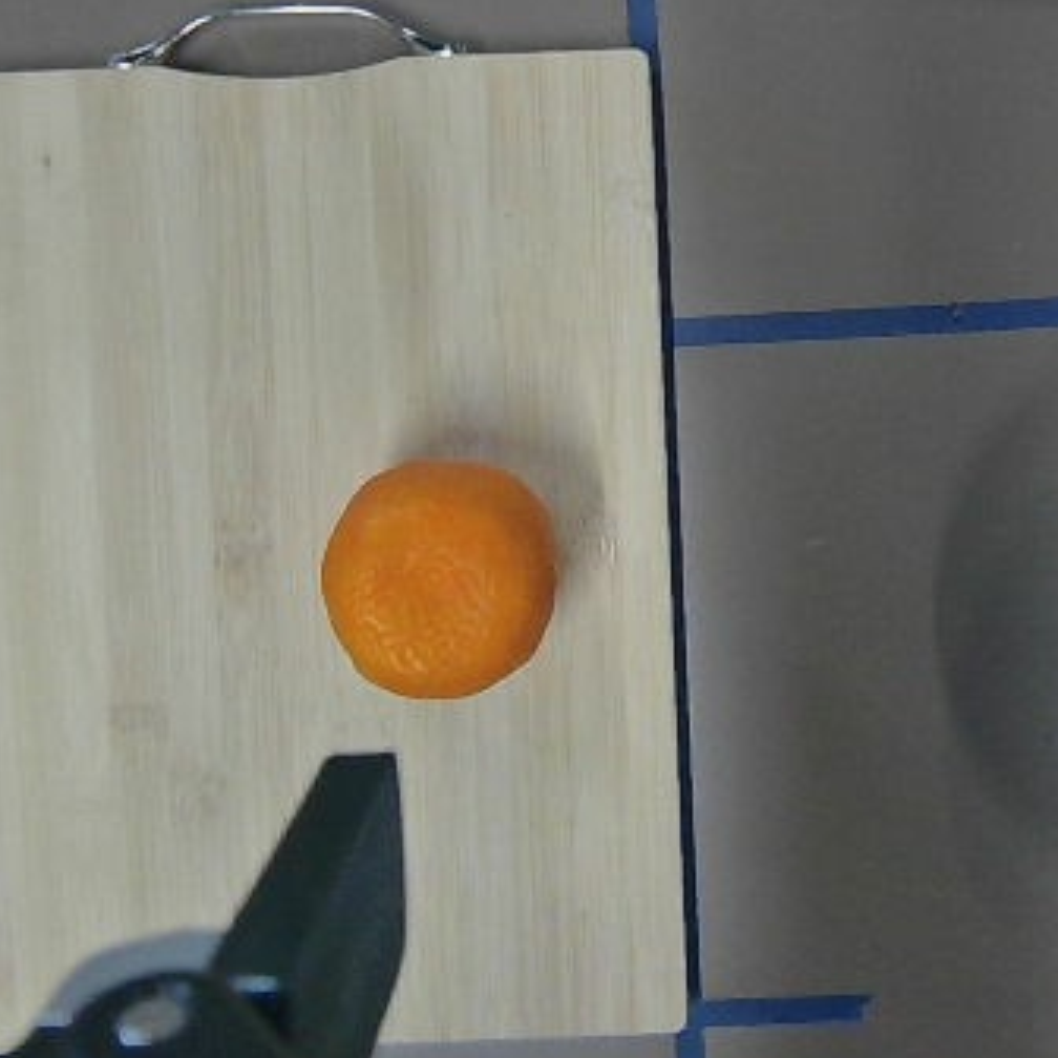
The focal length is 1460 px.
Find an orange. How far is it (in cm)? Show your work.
Pixel: (439, 555)
Opposite edges: (439, 461), (439, 697)
Size in the image = 697 - 461 = 236 px
Real size: about 7.2 cm
Depth = focal length * real size / size in the image = 1460 * 7.2 / 236 = 44.5 cm
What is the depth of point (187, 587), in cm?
49.1
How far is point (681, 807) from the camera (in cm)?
50.2
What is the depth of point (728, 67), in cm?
48.7
